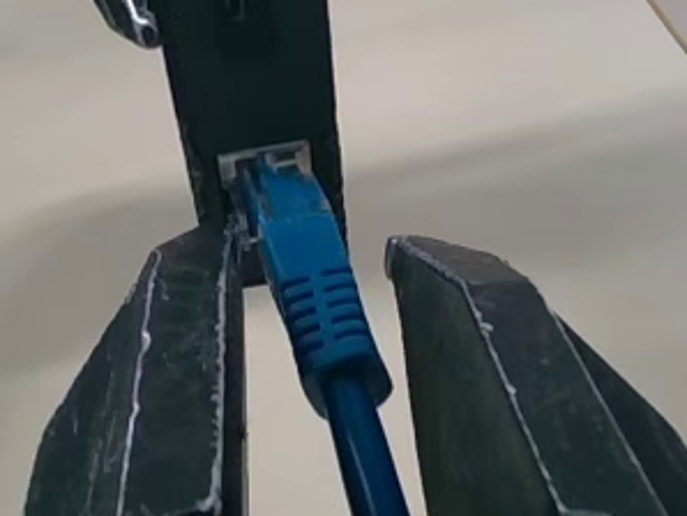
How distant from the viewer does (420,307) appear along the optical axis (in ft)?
0.32

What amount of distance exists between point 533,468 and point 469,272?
0.083 ft

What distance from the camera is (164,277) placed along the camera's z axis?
0.08 meters

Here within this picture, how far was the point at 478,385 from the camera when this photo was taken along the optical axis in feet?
0.25

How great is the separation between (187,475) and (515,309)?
0.105 feet

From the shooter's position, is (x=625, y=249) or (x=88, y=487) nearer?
(x=88, y=487)

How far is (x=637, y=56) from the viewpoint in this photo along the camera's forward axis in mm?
414

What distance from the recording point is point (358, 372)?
0.297 feet

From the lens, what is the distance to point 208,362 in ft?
0.23

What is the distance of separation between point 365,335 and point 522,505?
1.14 inches

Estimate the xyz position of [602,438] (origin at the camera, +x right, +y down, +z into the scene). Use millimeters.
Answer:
(18, 13, 69)

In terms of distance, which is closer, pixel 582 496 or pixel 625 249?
pixel 582 496

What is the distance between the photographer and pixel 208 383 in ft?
0.23

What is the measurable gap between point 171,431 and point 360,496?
2.2 cm

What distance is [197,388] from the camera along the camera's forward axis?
68 millimetres

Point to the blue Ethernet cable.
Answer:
(296,261)

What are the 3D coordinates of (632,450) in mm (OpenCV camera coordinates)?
(20, 14, 69)
